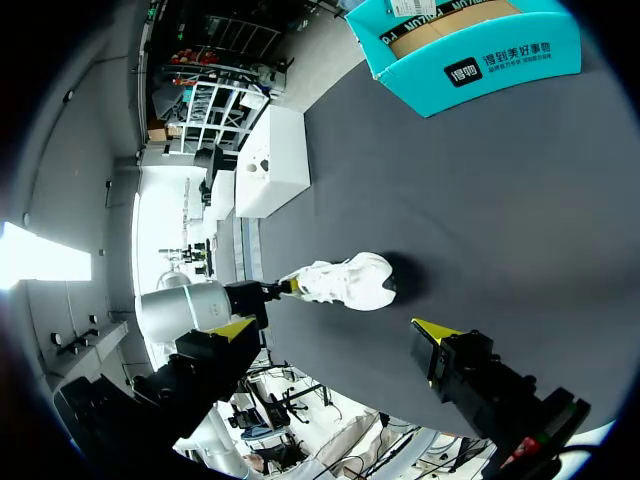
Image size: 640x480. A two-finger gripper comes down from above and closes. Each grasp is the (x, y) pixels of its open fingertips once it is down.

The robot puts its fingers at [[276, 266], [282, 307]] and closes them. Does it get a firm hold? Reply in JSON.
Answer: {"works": false, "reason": "slips"}

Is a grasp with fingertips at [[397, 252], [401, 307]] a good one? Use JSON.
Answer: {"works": false, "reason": "slips"}

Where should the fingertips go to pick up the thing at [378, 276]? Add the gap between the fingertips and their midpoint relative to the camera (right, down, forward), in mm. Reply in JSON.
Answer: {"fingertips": [[332, 260], [338, 304]], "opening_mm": 90, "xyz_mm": [1, 74, 416]}

